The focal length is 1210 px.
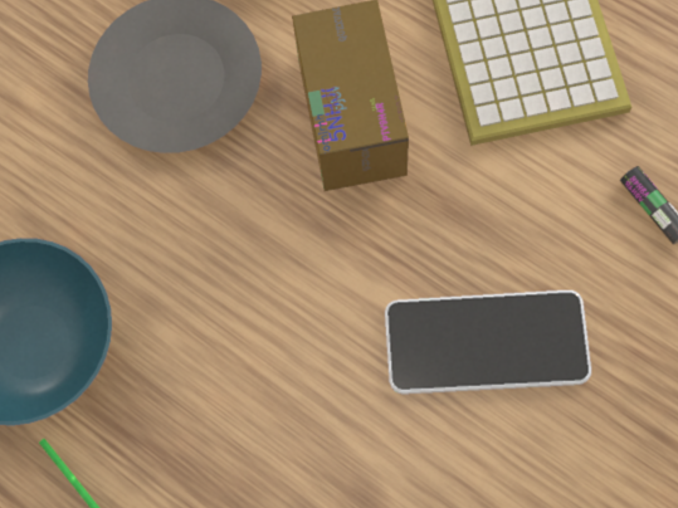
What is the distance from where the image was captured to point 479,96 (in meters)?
0.979

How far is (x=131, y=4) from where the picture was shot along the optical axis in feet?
3.404

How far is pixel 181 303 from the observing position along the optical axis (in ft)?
3.124

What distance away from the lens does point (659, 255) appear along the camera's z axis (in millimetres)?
951

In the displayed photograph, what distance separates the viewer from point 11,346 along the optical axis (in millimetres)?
942

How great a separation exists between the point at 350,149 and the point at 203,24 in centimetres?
20.4

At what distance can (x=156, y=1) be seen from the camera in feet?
3.351

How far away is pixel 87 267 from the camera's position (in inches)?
36.08

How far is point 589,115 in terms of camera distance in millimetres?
975

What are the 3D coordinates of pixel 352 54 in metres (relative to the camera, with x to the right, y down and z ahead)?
(0.011, -0.153, 0.928)

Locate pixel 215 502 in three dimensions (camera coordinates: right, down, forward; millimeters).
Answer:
(-92, 186, 903)

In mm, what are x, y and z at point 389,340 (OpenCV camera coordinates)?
(38, 66, 929)

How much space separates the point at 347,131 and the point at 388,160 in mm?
48

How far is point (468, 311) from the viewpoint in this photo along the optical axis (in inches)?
36.76
